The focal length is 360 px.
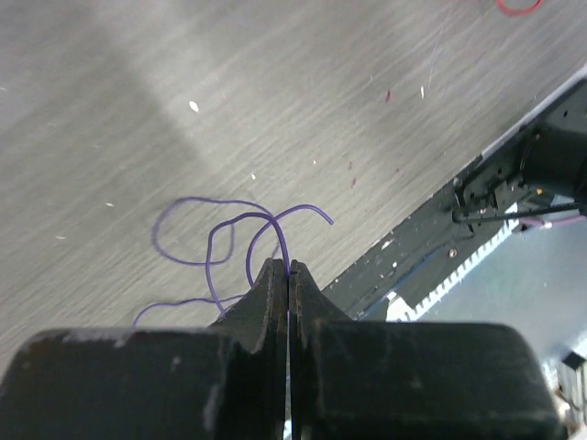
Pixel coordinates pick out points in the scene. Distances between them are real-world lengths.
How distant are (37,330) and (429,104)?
337 mm

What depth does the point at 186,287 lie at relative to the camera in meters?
0.27

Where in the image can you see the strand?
[220, 240]

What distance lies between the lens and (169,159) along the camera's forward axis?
22.9 cm

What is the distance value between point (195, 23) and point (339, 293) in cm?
24.6

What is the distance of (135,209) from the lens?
9.08 inches

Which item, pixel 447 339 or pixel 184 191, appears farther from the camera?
pixel 184 191

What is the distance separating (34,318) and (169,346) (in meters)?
0.25

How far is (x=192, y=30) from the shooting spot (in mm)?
208

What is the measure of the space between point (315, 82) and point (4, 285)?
0.774 feet

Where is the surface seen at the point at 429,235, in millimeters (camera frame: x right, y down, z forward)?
(137, 13, 365)

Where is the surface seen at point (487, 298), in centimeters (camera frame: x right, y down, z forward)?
(24.5, 9.7, 45.3)

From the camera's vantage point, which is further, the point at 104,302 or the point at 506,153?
the point at 506,153

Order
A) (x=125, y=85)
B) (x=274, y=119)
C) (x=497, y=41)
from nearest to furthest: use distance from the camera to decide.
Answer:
(x=125, y=85), (x=274, y=119), (x=497, y=41)

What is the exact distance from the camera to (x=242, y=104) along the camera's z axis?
0.776ft

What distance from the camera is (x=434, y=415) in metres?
0.03

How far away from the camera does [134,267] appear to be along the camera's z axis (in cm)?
24.4

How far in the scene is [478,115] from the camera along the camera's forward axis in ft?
1.10
